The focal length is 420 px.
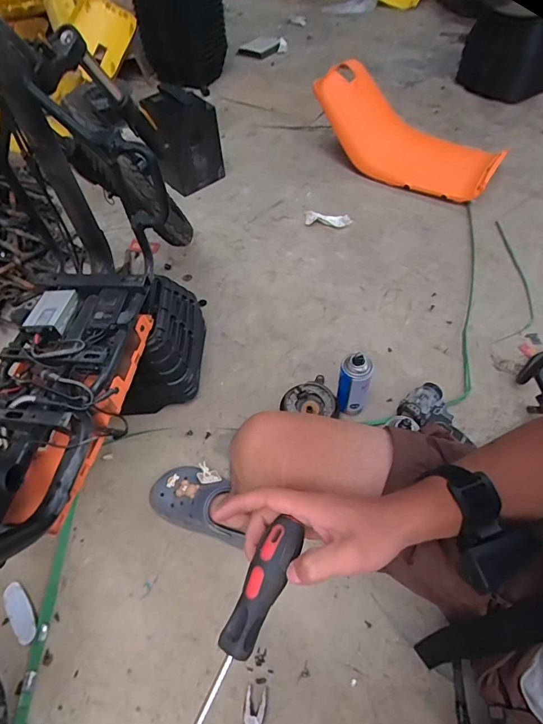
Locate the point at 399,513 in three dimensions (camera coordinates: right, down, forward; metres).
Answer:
(0.106, 0.125, 0.350)

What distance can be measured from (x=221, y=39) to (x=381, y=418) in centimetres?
201.1

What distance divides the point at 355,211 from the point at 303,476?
1173mm

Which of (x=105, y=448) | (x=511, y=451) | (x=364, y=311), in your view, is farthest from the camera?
(x=364, y=311)

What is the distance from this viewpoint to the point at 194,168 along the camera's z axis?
145.9 cm

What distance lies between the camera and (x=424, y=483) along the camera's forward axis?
1.220 feet

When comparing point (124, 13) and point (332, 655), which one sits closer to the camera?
point (332, 655)

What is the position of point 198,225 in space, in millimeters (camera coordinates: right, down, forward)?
(-239, -446, 1381)

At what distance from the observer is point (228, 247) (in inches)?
52.86

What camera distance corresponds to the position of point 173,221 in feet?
3.148

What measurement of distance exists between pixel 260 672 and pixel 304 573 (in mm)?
523

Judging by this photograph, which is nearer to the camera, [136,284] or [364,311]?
[136,284]

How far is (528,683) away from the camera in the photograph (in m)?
0.376

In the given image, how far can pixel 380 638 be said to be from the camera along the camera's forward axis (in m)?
0.713

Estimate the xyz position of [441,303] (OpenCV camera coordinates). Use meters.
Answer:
(0.459, -0.159, 1.146)

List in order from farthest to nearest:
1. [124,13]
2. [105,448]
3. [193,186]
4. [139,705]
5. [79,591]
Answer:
[124,13]
[193,186]
[105,448]
[79,591]
[139,705]

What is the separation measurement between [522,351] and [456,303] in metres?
0.209

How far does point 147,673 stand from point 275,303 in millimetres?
851

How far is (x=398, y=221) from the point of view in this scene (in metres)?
1.361

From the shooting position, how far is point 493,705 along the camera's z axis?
382 mm

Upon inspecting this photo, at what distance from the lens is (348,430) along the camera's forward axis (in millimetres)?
444

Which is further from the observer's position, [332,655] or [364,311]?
[364,311]

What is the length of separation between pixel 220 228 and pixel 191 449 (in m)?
0.794
